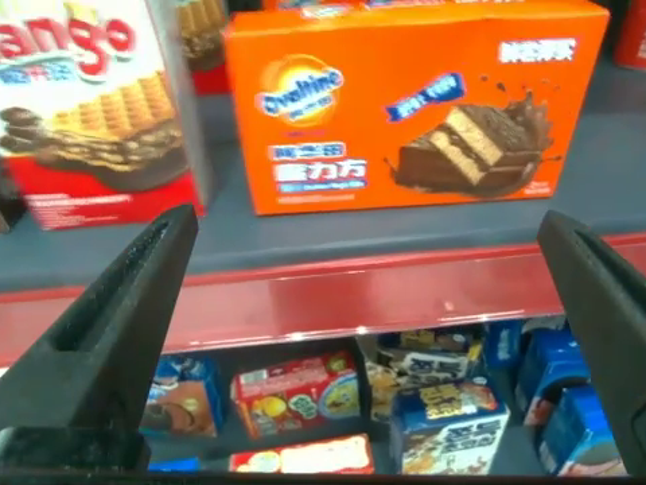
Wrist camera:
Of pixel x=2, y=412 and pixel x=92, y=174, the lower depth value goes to pixel x=2, y=412.
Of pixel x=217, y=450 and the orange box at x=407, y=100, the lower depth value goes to the orange box at x=407, y=100.
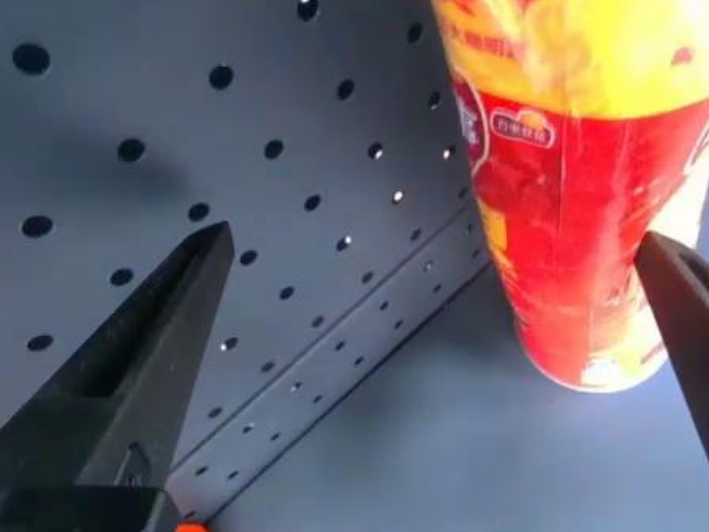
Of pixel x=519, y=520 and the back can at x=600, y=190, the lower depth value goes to the back can at x=600, y=190.
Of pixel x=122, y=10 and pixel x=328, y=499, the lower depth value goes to pixel x=122, y=10.
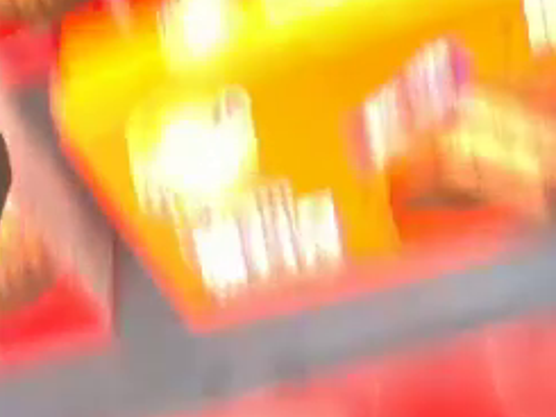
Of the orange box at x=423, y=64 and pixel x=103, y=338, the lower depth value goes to the orange box at x=423, y=64.
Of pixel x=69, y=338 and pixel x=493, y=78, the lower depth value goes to pixel x=493, y=78.
